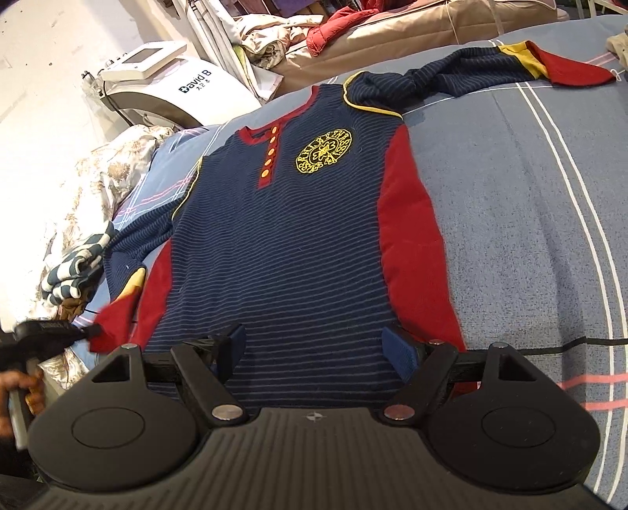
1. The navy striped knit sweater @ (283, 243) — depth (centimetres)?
26.8
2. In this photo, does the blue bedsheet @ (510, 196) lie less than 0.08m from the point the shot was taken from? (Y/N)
N.
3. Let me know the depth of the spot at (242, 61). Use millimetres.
1038
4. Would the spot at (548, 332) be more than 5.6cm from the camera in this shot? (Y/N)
Y.
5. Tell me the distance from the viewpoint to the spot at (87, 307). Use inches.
18.9
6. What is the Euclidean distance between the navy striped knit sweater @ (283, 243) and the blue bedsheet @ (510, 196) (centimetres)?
19.8
